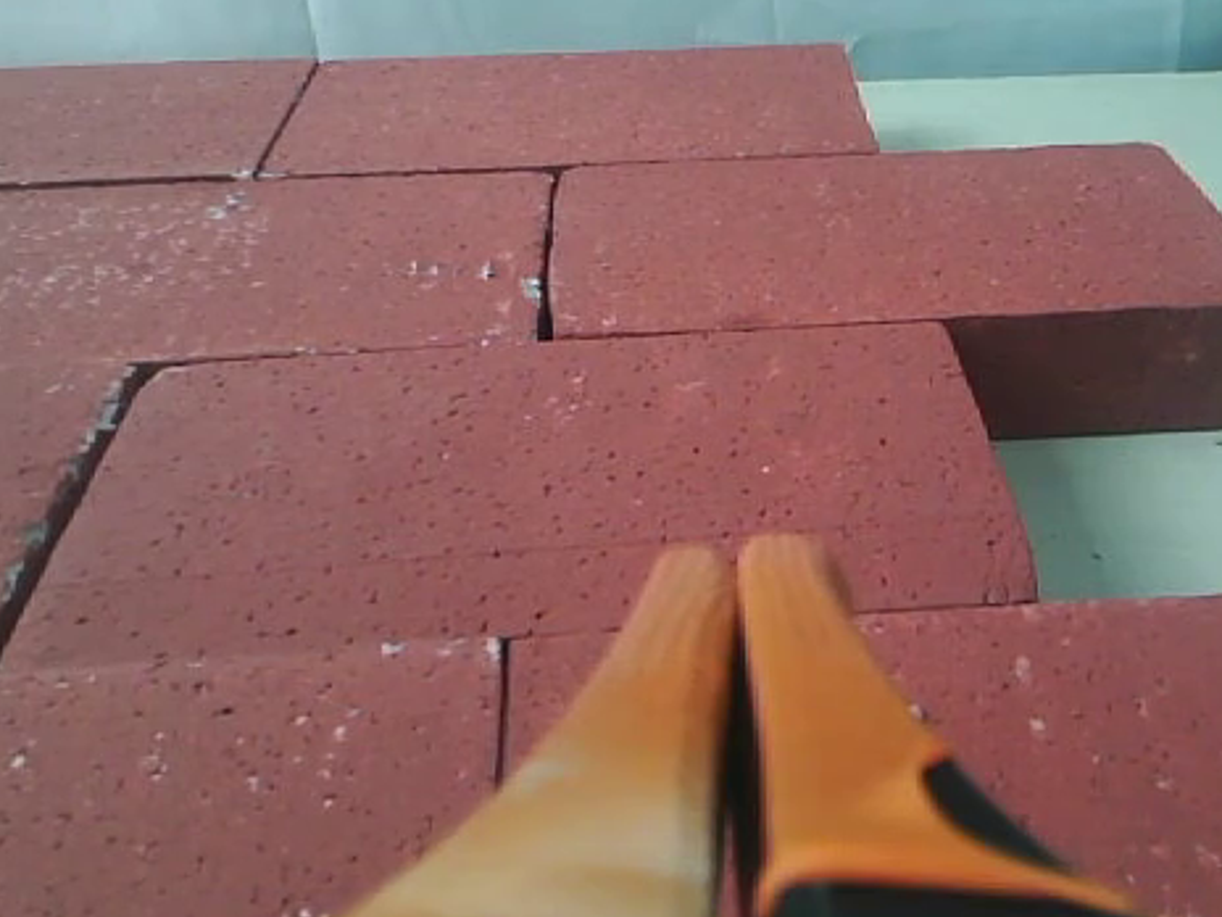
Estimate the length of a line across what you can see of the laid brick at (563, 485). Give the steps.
True size ≈ 23.7 cm
Opposite edges: (73, 519), (990, 457)
Apparent size = √((990 - 73)² + (519 - 457)²) = 919 px
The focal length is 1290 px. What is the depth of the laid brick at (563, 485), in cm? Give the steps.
Depth = focal length × true size / apparent size = 1290 × 23.7 / 919 = 33.3 cm
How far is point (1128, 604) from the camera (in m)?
0.30
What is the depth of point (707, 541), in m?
0.32
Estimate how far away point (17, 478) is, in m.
0.34
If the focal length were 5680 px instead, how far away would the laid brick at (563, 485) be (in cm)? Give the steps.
Depth = focal length × true size / apparent size = 5680 × 23.7 / 919 = 146.5 cm
